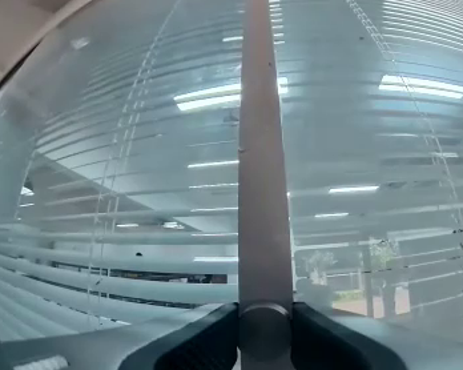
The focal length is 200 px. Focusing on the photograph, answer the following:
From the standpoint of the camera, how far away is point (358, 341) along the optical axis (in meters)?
0.050

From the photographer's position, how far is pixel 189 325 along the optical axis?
7.5 centimetres

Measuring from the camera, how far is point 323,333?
68 millimetres

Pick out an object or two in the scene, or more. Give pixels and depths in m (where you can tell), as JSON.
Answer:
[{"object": "vertical metal strip", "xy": [253, 126]}, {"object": "small round metal knob", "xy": [267, 333], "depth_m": 0.095}]

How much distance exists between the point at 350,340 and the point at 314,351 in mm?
31

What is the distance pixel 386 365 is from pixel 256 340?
0.254 feet

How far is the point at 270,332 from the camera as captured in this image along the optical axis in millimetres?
95

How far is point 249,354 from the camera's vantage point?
0.094 metres

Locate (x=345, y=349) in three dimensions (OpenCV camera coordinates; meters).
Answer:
(0.040, 0.060, 0.052)

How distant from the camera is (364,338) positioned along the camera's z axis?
50 millimetres

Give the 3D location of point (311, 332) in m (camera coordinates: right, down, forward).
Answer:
(0.037, 0.071, 0.077)

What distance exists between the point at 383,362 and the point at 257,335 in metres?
0.075

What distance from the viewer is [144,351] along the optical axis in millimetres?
53

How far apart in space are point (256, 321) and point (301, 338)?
27 mm

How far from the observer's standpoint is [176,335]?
6.5 cm
